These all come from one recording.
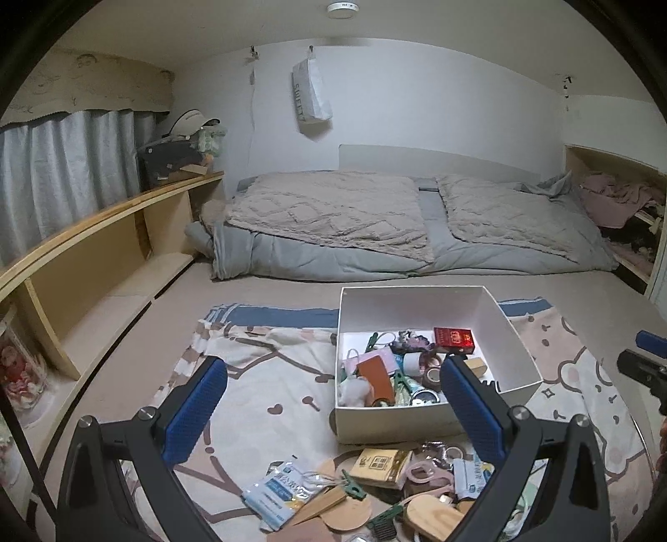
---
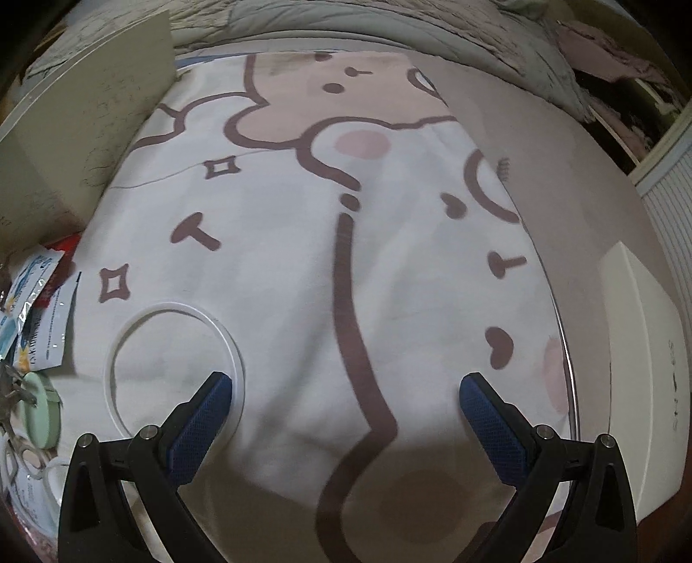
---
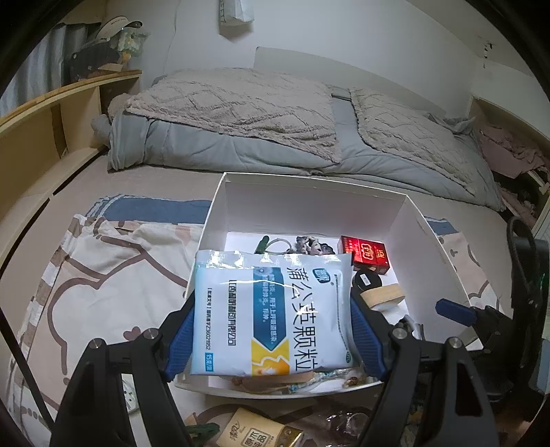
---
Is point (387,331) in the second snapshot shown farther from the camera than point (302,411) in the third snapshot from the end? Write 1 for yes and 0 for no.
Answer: 0
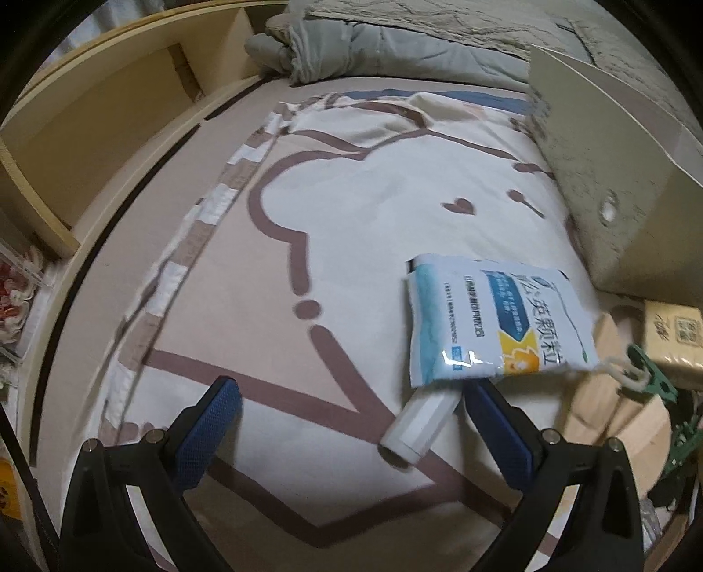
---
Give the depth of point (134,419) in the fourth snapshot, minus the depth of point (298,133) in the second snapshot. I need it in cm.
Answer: -7.5
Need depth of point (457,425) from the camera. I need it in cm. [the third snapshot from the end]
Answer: 11.3
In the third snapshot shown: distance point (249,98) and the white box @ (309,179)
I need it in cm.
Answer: 46.6
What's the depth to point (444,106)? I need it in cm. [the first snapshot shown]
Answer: 90.1
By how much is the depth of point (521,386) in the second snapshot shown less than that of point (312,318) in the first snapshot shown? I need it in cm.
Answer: 46.3
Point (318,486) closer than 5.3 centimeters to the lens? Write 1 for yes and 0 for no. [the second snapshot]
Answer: 0
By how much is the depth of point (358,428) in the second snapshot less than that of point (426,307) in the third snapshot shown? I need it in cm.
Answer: 13.4
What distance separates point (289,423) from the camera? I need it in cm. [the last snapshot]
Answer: 11.0
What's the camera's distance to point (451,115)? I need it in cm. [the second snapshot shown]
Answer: 22.1
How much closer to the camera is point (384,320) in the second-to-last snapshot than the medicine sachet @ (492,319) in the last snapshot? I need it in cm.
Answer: 2.3
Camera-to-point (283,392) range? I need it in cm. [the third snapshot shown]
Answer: 18.1
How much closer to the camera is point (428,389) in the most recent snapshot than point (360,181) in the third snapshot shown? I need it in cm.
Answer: 54.1
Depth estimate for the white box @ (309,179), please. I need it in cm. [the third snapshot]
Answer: 29.5
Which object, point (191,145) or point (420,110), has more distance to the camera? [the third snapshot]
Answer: point (420,110)
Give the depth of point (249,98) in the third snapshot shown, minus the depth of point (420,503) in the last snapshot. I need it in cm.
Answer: 47.9
